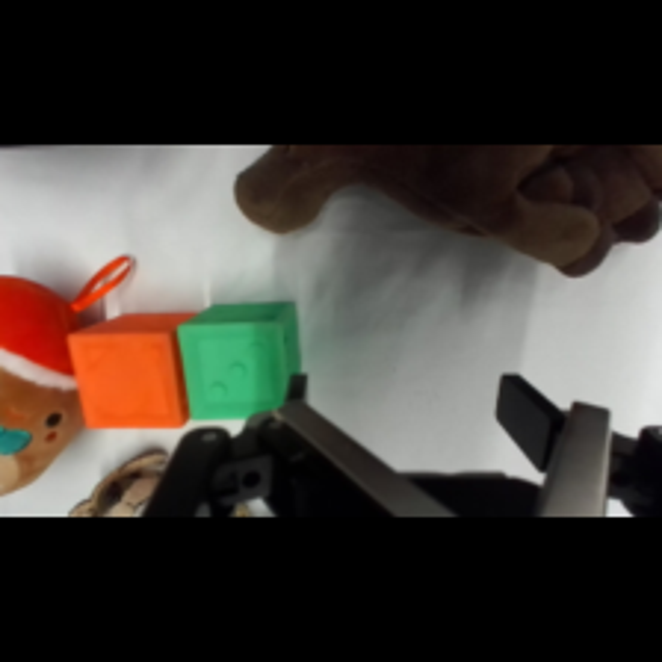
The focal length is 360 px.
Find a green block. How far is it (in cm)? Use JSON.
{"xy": [240, 359], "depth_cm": 18.6}
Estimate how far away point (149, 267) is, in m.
0.221
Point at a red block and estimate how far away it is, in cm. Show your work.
Position in the image: (128, 373)
Endpoints: (75, 370), (181, 370)
Span in the image = 181 - 75 = 106 px
Physical span ~ 5.5 cm
Distance from the camera = focal length * physical span / span in the image = 360 * 5.5 / 106 = 18.7 cm
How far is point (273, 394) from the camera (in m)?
0.190
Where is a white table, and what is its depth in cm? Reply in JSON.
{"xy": [415, 311], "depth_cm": 22.5}
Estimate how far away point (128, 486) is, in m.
0.231
